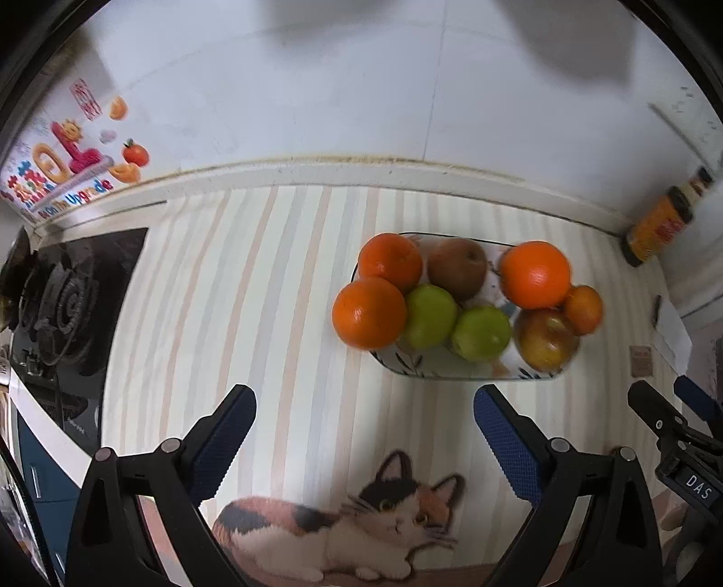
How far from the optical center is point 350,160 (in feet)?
1.056

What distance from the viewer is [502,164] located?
294 millimetres

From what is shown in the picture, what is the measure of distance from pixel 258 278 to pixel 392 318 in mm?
180

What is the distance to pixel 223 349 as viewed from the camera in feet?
0.935

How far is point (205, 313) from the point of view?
11.83 inches

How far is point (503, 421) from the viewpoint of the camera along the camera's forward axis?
84 mm

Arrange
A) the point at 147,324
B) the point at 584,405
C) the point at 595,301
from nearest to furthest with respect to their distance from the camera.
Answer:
1. the point at 595,301
2. the point at 584,405
3. the point at 147,324

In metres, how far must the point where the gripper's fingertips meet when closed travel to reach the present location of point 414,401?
0.153

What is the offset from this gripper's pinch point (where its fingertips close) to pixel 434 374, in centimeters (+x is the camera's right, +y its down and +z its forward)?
(6.6, 2.8, 12.0)

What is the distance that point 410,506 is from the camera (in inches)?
8.83

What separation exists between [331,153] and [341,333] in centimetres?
24.2

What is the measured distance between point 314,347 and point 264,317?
2.66 inches

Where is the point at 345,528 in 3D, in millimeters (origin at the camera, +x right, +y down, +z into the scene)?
(-18, 225, 217)

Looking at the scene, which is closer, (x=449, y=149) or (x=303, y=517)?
(x=303, y=517)

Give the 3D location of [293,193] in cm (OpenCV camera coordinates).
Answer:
(-9.9, -16.0, 35.7)

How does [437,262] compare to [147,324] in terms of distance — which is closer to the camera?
[437,262]

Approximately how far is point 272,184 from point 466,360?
1.123 feet

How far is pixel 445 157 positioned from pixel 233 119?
0.891 ft

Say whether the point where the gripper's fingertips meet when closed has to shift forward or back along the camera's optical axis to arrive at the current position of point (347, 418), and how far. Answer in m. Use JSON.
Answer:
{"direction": "forward", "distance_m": 0.128}

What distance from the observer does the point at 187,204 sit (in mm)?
364

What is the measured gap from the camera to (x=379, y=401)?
0.264 m

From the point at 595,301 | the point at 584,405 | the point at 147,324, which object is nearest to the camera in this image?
the point at 595,301

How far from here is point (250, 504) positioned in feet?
0.738

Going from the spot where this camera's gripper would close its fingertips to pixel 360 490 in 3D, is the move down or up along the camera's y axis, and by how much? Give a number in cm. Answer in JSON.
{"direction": "down", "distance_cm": 14.6}

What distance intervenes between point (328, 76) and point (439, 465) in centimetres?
41.1

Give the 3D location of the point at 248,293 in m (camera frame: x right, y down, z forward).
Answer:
(-0.135, -0.016, 0.307)

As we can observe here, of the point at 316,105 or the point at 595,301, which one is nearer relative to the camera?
the point at 595,301
